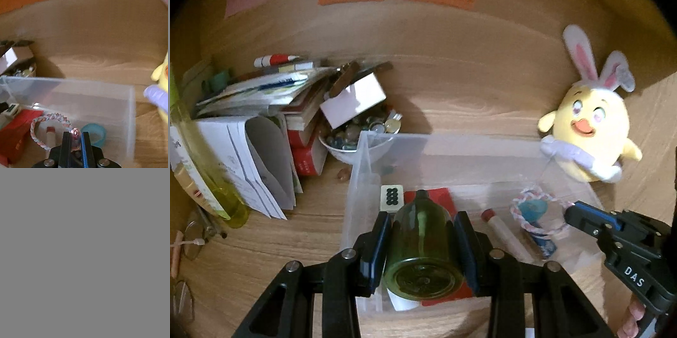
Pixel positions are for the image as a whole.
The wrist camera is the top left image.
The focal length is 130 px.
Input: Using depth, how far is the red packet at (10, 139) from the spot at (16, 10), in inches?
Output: 11.8in
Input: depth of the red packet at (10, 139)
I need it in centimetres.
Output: 17.8cm
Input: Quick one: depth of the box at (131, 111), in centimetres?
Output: 15.2cm
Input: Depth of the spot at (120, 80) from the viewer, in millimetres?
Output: 323mm
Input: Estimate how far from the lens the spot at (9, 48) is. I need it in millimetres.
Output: 270mm
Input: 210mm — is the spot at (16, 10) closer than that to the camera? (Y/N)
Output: N
